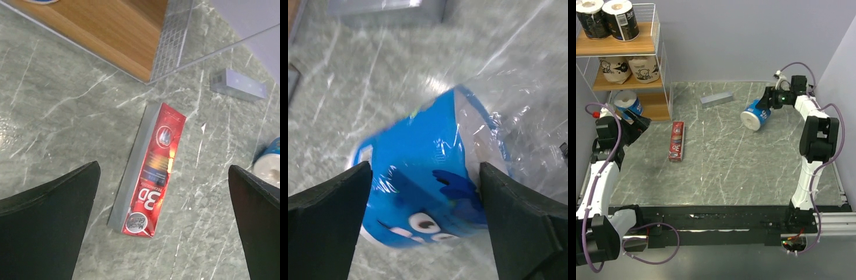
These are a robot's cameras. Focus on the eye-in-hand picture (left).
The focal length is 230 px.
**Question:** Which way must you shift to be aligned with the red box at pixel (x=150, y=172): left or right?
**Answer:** left

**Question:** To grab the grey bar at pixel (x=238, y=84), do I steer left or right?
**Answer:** right

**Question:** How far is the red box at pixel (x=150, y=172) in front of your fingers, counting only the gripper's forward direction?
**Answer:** 9.3 cm

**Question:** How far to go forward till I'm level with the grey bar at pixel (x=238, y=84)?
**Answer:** 32.8 cm

